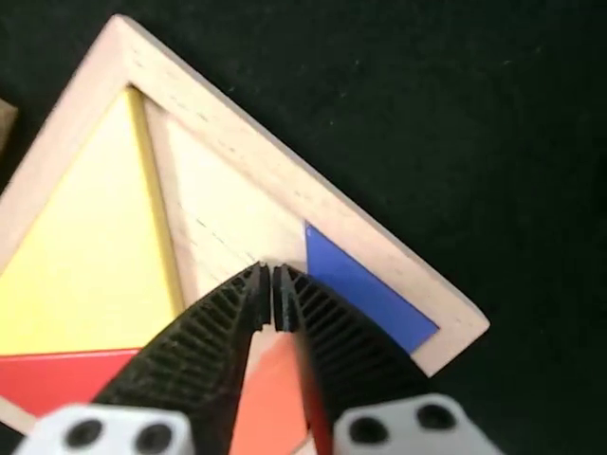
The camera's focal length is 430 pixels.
The depth of the red triangle near (57, 374) is 12.7cm.
The z-distance from the camera to the spot at (532, 414) is 14.2cm.
As the crow flies, the flat yellow triangle near (85, 275) to the red triangle near (57, 374) is 3.5cm.
From the lens, the flat yellow triangle near (85, 275) is about 11.7cm away.
